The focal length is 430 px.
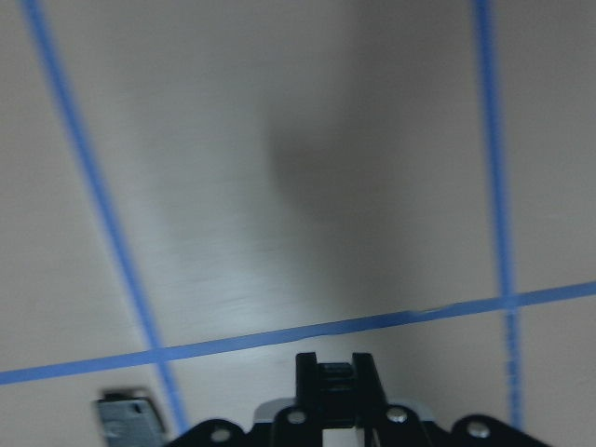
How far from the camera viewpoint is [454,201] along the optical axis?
0.271 metres

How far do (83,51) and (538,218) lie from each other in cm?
29.1

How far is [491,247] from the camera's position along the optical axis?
280 millimetres

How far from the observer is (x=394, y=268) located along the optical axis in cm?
28.3

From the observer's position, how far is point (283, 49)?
24.3 cm

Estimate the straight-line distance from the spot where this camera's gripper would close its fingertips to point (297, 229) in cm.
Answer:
12.6

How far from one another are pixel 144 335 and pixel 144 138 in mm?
132

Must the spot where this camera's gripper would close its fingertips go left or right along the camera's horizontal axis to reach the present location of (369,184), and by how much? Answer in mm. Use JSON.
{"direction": "right", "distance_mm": 30}

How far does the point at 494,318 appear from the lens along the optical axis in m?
0.296

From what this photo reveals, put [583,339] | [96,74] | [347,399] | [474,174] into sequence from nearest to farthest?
[347,399]
[96,74]
[474,174]
[583,339]

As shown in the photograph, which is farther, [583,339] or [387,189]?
[583,339]

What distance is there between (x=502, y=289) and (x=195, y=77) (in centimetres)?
23.7

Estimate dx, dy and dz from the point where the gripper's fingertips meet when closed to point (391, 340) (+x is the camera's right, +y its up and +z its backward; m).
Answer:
(0.050, -0.022, -0.138)

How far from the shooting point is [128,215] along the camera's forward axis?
0.267m

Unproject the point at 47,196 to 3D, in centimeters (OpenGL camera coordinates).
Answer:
(-15.4, 1.8, -26.2)

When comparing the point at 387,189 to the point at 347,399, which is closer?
the point at 347,399

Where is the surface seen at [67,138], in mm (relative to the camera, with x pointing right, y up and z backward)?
(-137, 51, -253)

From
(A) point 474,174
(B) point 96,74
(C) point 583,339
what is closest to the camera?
(B) point 96,74

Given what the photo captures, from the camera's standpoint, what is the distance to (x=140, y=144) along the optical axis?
0.256 m

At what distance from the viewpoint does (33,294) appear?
0.281 meters

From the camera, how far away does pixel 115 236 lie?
0.271 meters

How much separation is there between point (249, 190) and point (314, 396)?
16.0 cm

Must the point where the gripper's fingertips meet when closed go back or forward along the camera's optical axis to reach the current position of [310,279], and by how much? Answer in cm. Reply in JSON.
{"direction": "forward", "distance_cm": 12.3}

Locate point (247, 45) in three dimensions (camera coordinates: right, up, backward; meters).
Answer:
(-0.030, 0.101, -0.242)

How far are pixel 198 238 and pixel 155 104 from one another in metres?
0.084

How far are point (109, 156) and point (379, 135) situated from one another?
161 mm

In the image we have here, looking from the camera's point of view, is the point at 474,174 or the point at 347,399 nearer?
the point at 347,399
